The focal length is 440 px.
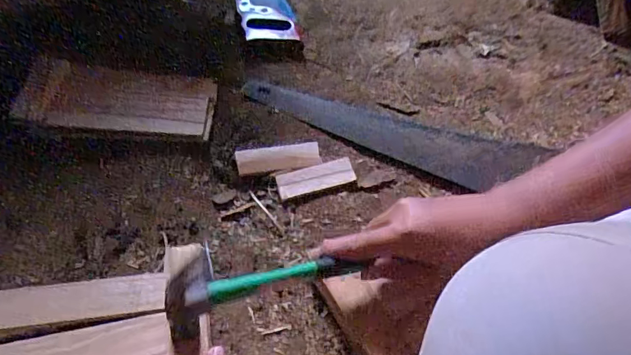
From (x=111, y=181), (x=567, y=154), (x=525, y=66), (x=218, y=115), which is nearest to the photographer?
(x=567, y=154)

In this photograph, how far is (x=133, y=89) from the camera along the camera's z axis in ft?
1.824

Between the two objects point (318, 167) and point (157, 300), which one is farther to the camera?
point (318, 167)

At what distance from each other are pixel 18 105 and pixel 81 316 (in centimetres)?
26.9

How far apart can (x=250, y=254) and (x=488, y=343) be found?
0.290 meters

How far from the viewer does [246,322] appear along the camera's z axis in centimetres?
41.0

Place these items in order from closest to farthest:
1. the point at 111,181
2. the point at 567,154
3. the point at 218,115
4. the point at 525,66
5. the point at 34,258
1. the point at 567,154
2. the point at 34,258
3. the point at 111,181
4. the point at 218,115
5. the point at 525,66

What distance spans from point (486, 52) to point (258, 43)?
1.179 ft

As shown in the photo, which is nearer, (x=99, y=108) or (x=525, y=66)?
(x=99, y=108)

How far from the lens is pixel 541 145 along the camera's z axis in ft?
1.929

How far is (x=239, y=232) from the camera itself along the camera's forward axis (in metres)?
0.478

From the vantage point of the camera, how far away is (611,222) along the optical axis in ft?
0.872

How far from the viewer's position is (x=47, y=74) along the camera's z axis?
526 mm

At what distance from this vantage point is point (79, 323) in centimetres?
38.1

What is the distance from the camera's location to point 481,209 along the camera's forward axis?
370 millimetres

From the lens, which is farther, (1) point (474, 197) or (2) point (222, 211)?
(2) point (222, 211)

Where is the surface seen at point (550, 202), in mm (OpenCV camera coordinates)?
(200, 21, 376)

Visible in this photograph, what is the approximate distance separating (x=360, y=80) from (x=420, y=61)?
4.38 inches

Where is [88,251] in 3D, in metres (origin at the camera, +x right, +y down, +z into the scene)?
(-0.233, 0.076, 0.452)

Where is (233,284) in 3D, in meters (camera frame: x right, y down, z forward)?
(-0.066, 0.086, 0.355)

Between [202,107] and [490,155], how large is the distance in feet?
1.218

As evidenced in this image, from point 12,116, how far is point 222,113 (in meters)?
0.232

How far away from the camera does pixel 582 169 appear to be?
37.7 cm
